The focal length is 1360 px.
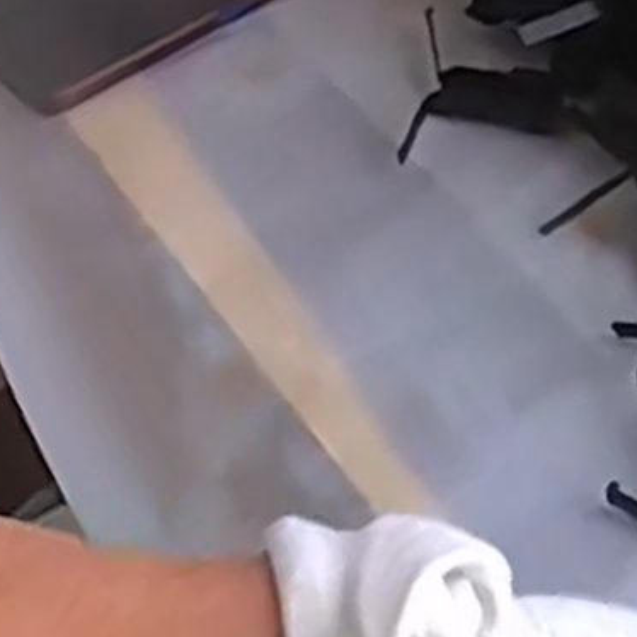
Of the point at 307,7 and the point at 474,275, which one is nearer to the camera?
the point at 474,275

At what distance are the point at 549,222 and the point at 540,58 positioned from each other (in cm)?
7.0

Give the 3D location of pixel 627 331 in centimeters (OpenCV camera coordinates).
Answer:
(9.5, 0.4, 41.5)

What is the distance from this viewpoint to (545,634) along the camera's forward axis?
23.0cm

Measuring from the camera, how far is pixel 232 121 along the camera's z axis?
497mm

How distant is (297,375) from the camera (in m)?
0.42

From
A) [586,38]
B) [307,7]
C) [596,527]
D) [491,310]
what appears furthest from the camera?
[307,7]

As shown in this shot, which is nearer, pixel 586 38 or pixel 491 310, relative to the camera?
pixel 491 310

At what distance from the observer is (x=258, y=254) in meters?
0.46

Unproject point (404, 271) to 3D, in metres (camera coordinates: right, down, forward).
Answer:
(0.028, -0.015, 0.446)

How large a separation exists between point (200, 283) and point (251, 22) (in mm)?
131

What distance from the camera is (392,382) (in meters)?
0.42

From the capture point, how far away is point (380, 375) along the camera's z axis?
420 millimetres

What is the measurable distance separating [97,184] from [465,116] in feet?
0.44

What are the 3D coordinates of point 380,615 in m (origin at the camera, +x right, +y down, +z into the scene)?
(0.010, 0.046, 0.217)

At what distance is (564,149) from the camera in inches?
18.51

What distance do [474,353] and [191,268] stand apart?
0.10 metres

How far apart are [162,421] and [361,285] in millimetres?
77

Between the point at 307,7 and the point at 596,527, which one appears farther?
the point at 307,7

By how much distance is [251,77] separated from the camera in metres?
0.51

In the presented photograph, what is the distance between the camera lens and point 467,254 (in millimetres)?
447

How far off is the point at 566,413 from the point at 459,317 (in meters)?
0.05

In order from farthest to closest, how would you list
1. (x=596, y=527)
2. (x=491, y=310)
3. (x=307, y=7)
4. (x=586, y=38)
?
1. (x=307, y=7)
2. (x=586, y=38)
3. (x=491, y=310)
4. (x=596, y=527)
